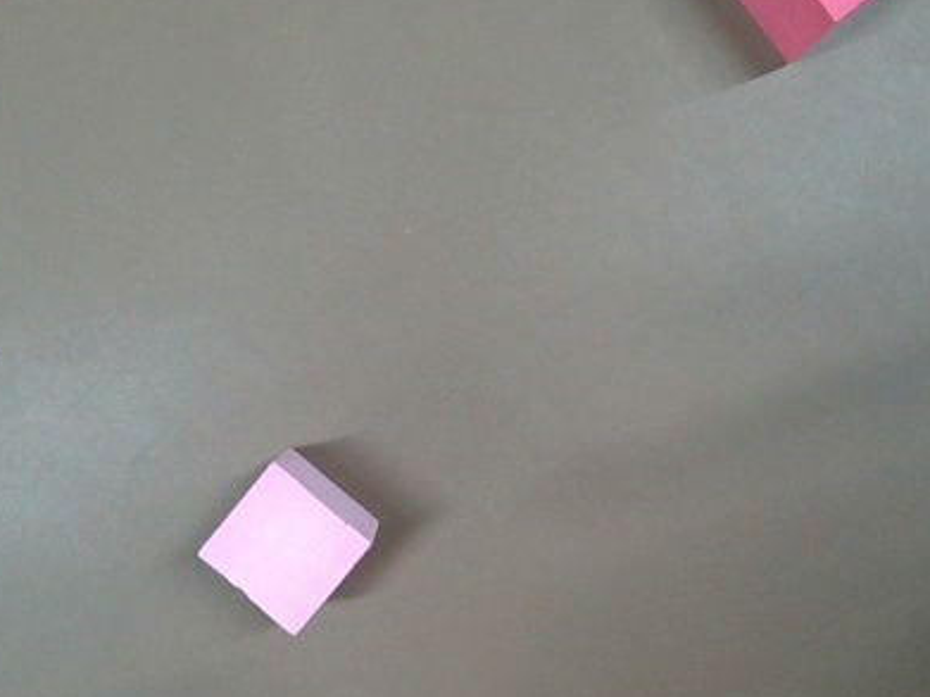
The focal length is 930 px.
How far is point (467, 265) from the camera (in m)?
0.49
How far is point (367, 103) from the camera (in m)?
0.48
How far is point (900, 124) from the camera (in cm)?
48.5
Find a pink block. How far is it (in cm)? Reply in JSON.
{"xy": [293, 536], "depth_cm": 44.2}
